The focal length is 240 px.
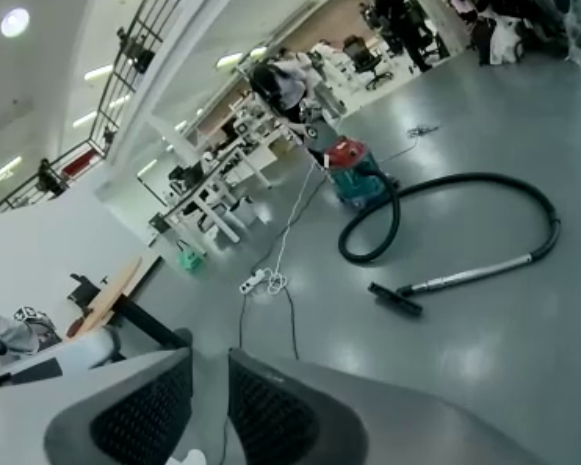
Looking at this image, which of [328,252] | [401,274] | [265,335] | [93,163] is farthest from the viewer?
[93,163]

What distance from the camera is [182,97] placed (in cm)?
462.4

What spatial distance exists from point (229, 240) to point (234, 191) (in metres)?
1.908

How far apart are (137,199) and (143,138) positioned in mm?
2095

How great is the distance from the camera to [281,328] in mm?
1295

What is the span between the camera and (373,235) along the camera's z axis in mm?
1431

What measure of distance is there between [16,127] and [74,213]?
418.3 centimetres

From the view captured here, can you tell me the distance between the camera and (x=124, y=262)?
3.499 meters

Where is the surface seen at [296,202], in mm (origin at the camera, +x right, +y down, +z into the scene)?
(66, -291, 2379)

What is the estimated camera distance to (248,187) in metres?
4.036

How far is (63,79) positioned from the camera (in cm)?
337.9

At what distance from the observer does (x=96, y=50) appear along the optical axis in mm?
3458

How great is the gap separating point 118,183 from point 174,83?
3764mm

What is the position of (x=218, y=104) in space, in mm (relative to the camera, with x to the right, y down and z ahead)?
(-1833, -3645, 5947)

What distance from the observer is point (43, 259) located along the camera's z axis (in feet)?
7.525

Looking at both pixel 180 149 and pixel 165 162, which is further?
pixel 165 162

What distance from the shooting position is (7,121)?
9.030 ft

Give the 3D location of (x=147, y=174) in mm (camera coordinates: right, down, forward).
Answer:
(-4353, -1881, 6339)

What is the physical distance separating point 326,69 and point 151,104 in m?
4.194

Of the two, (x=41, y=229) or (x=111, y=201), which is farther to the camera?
(x=111, y=201)

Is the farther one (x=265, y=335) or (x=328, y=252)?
(x=328, y=252)

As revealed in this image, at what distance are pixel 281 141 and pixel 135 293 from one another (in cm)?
388.0

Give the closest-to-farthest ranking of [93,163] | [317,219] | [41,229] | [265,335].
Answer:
[265,335]
[317,219]
[41,229]
[93,163]
